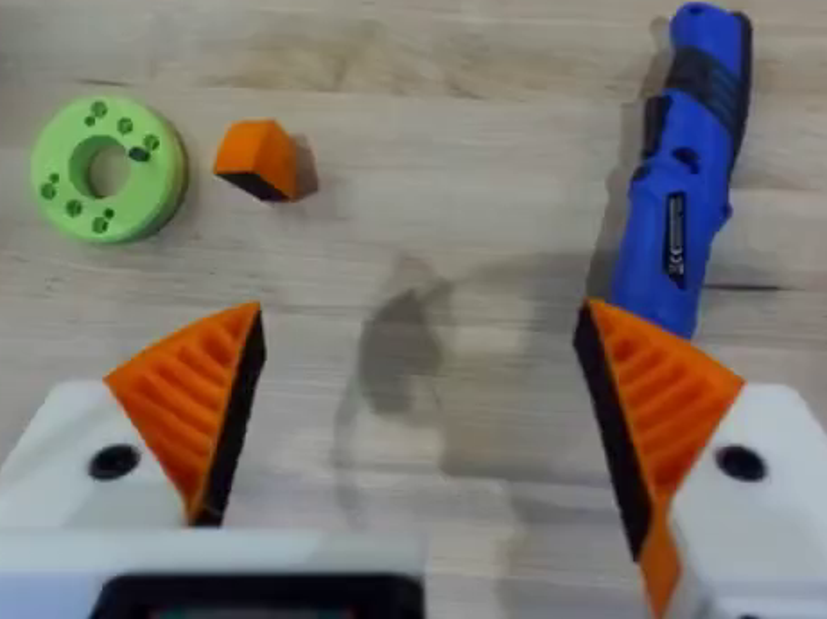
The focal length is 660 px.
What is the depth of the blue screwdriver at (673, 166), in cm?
34.1
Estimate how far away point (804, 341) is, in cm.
38.1
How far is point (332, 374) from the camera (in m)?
0.397
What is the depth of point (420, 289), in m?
0.396
